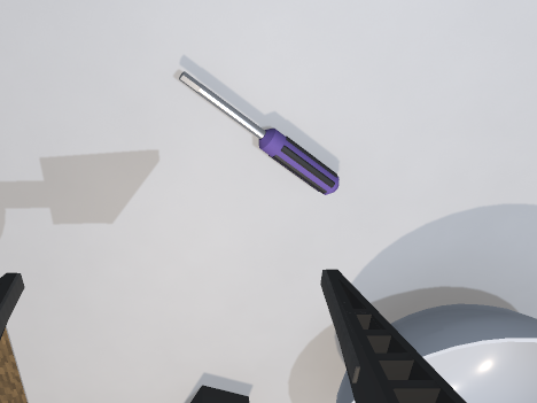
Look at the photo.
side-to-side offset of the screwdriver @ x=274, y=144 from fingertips 4.2 cm right, more or less.
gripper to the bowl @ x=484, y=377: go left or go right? I'm going with right.
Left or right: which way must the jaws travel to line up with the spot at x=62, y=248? Left, that's it.
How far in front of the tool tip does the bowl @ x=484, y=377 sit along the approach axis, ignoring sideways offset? 13.6 cm or so.
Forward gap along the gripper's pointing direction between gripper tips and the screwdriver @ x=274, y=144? 12.0 cm along the approach axis.
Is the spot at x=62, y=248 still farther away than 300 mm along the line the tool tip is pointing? No
